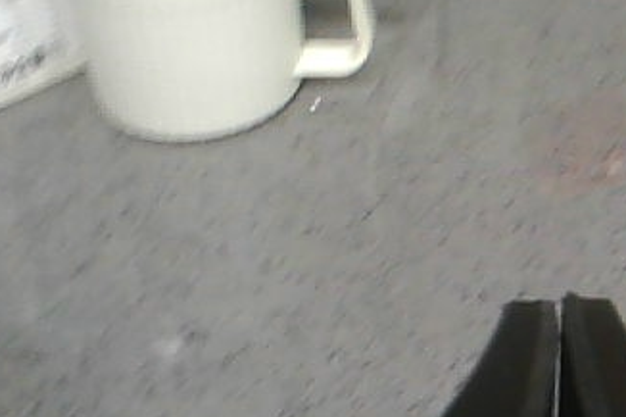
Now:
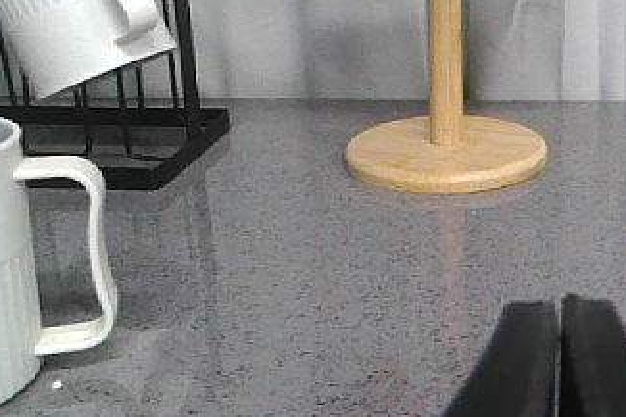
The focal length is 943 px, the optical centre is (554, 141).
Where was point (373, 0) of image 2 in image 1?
out of view
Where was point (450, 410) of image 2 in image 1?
on the gripper
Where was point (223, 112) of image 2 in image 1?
out of view
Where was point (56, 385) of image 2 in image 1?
[315, 105]
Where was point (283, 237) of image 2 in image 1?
out of view
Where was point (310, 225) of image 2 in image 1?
out of view
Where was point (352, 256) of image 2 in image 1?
out of view
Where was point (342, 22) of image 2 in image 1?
out of view
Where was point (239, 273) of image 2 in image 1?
[482, 1]
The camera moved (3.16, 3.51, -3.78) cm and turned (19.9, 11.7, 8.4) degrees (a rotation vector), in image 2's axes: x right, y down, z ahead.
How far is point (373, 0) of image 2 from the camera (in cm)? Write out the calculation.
In image 1: out of view, so can't triangulate
Estimated depth ≈ 77.5 cm
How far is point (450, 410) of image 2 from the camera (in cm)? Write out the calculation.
In image 1: it moves with the camera, so can't triangulate
Estimated depth ≈ 8.6 cm
